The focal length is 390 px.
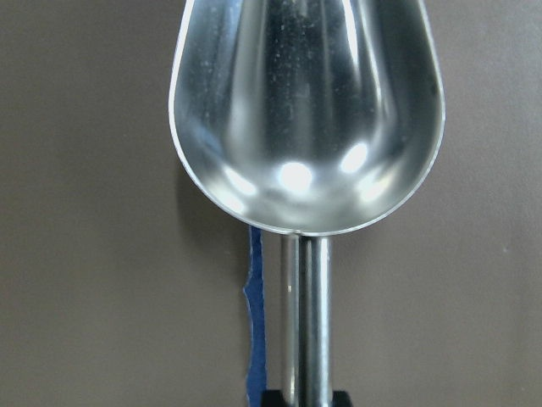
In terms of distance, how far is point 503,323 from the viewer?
0.192 metres

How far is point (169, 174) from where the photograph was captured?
18.1 cm

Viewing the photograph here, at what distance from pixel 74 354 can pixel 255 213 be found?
0.122 metres

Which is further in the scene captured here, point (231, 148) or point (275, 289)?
point (275, 289)

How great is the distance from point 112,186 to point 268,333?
10.0 cm

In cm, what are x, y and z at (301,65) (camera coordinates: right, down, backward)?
(1.1, -5.2, -15.0)

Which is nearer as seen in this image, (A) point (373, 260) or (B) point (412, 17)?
(B) point (412, 17)

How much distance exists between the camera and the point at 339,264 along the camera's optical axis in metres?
0.186

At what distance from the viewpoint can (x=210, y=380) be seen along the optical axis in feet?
0.614

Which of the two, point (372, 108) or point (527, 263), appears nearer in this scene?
point (372, 108)

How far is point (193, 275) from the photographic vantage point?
0.604 feet

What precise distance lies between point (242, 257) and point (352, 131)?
7.8 cm

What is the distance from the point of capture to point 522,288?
0.191 meters

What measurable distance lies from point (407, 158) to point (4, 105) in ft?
0.578

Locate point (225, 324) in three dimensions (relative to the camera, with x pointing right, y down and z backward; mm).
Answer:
(-22, 58, -186)

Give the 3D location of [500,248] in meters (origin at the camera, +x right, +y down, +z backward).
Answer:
(0.111, 0.022, -0.189)

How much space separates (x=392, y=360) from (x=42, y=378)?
6.57 inches

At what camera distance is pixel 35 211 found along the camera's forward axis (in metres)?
0.180

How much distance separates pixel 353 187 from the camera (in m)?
0.142

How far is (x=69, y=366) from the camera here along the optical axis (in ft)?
0.605

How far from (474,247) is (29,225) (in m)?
0.210
